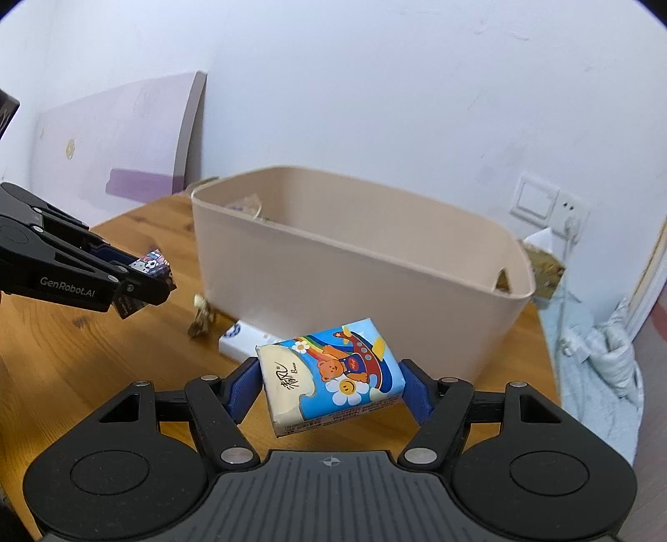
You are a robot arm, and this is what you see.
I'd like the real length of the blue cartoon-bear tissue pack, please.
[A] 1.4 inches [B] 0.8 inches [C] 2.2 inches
C

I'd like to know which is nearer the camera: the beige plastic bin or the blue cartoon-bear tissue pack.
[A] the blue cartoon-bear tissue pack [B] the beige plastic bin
A

